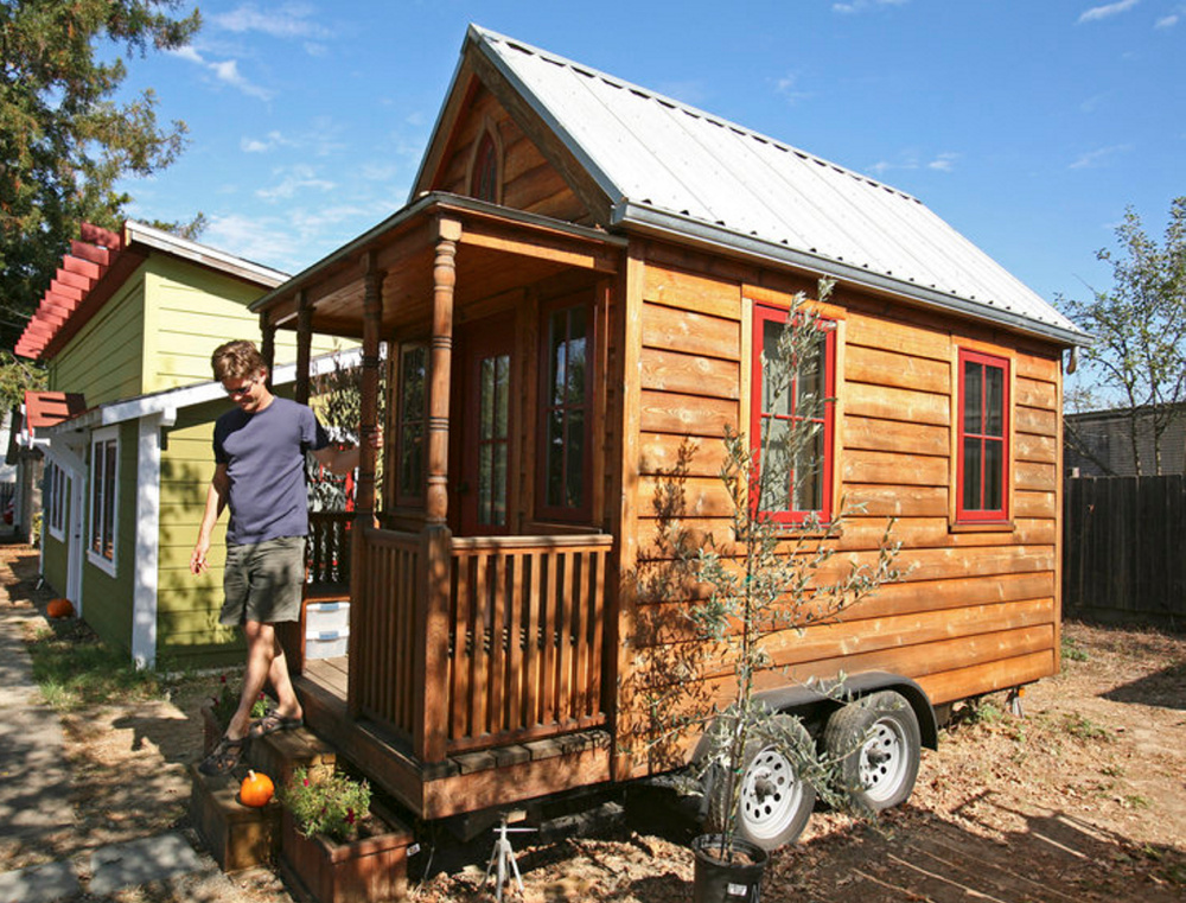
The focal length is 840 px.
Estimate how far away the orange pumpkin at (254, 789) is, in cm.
407.0
